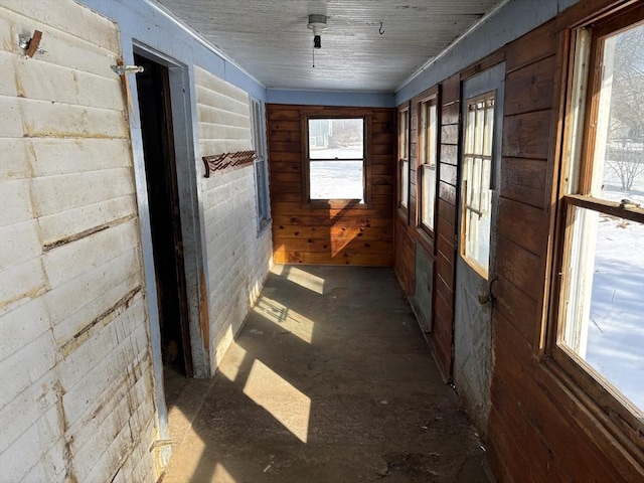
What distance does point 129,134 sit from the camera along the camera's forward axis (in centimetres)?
196

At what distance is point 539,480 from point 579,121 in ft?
4.66

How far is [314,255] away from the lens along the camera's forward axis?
641 cm

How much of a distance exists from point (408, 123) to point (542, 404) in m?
3.83

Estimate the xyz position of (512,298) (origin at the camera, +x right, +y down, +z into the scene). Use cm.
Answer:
(90, 27, 206)

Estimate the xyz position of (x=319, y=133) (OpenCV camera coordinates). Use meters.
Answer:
(-0.04, -1.52, 6.12)

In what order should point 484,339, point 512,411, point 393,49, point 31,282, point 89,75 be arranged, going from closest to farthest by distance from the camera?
point 31,282
point 89,75
point 512,411
point 484,339
point 393,49

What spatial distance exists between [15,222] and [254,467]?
5.89ft

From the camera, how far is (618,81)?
137cm

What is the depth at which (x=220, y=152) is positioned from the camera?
3545 mm

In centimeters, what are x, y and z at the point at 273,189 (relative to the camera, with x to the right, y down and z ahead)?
(-69, -73, 619)

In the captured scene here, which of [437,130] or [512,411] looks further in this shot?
[437,130]

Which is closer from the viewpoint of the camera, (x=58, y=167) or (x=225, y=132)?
(x=58, y=167)

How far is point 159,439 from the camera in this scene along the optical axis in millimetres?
2295

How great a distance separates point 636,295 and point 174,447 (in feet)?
7.95

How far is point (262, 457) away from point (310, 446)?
11.3 inches

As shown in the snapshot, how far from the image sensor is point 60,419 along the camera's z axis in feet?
4.86

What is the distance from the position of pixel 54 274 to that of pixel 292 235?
490cm

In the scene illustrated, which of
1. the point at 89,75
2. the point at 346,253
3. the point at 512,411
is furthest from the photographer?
the point at 346,253

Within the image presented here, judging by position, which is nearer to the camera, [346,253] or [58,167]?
[58,167]

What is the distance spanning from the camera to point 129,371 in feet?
6.50

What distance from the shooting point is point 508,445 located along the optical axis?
212 cm

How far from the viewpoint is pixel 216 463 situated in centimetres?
244
